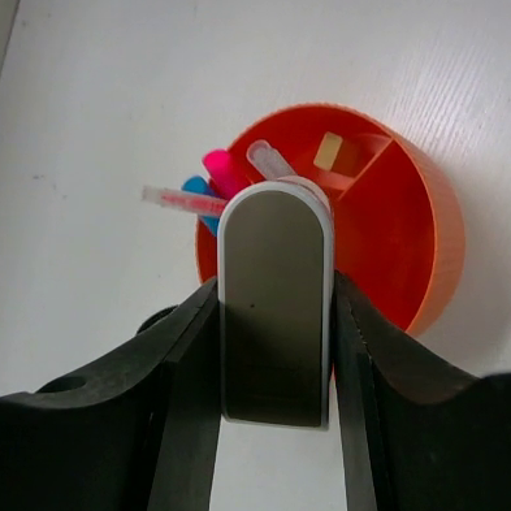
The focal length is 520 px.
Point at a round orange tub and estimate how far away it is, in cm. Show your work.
Position in the image: (399, 235)
Opposite edges: (279, 110), (456, 287)
Span in the image = √((456 − 279)² + (287 − 110)²) = 250 px
Actual span ≈ 14.1 cm
Depth = focal length × actual span / span in the image = 520 × 14.1 / 250 = 29.3 cm
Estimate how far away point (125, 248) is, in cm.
47.4
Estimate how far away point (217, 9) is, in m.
0.434
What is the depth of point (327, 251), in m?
0.122
